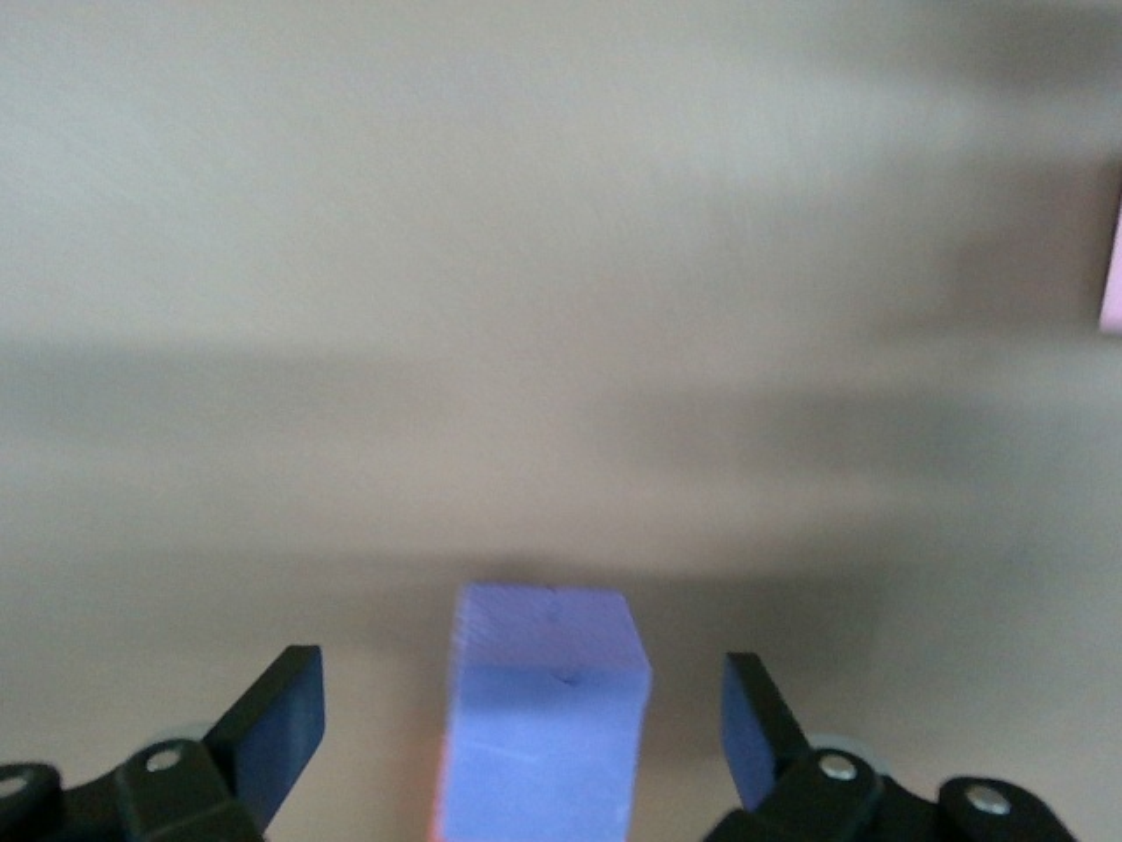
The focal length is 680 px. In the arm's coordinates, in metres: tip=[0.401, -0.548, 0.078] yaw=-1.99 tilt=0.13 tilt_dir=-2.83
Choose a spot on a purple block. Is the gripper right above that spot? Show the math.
Purple block: at (539, 720)
Spot straight below the gripper: (517, 560)
Offset right in the image: about 0.003 m
Offset up in the image: about -0.025 m
Image right, in the arm's axes = (cos(yaw), sin(yaw)) = (cos(-1.99), sin(-1.99)) = (-0.407, -0.913)
Image up, in the arm's axes = (-sin(yaw), cos(yaw)) = (0.913, -0.407)
Move = offset right * image right + offset up * image up = 0.003 * (-0.407, -0.913) + (-0.025) * (0.913, -0.407) = (-0.024, 0.007) m
Target = tip + move = (0.401, -0.548) + (-0.024, 0.007) = (0.377, -0.541) m
Length of the move = sqrt((-0.024)^2 + 0.007^2) = 0.025 m
Lined up (within 0.02 m)? 0.025 >= 0.02, so no
